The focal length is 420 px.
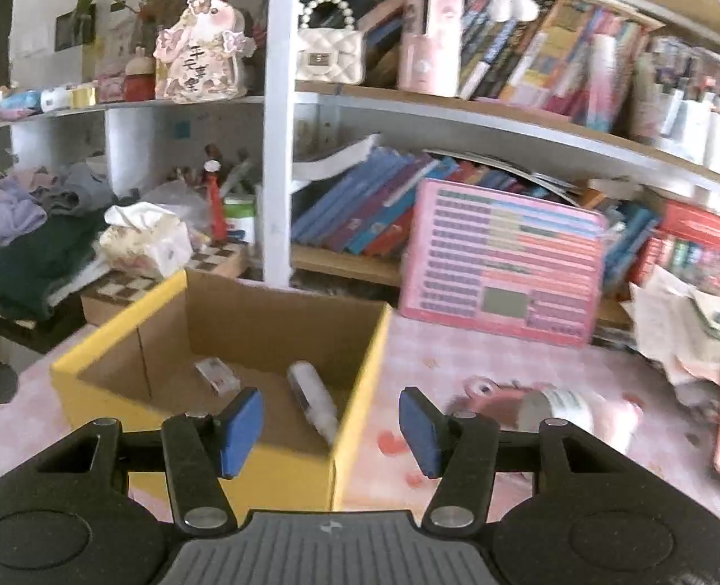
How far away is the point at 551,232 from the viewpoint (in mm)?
598

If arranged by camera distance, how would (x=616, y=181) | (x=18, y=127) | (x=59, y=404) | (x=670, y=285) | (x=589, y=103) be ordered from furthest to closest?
(x=18, y=127) → (x=616, y=181) → (x=670, y=285) → (x=589, y=103) → (x=59, y=404)

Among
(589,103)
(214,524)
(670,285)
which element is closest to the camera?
(214,524)

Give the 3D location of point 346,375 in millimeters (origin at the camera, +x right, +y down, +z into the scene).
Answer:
(-15, 91, 451)

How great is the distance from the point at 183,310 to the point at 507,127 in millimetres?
563

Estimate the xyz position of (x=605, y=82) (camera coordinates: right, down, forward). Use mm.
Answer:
(378, -316, 497)

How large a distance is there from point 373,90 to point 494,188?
0.243 m

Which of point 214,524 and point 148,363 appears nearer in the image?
point 214,524

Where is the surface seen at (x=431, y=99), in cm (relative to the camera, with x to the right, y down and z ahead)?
(10.4, -27.2, 54.3)

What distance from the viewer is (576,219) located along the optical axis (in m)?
0.592

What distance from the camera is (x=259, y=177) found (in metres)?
0.813

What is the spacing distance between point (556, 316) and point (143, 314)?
0.565 meters

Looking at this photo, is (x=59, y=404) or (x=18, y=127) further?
(x=18, y=127)

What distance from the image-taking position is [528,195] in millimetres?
622

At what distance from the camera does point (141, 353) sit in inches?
14.98

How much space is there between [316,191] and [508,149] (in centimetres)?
38.4

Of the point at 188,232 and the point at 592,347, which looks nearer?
the point at 592,347

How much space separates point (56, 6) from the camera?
2.598 feet

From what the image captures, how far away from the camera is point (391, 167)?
0.665 meters

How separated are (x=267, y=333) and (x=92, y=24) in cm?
106.1

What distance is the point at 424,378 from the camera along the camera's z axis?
502 mm

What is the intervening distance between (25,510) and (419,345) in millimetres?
544

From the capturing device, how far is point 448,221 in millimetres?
621
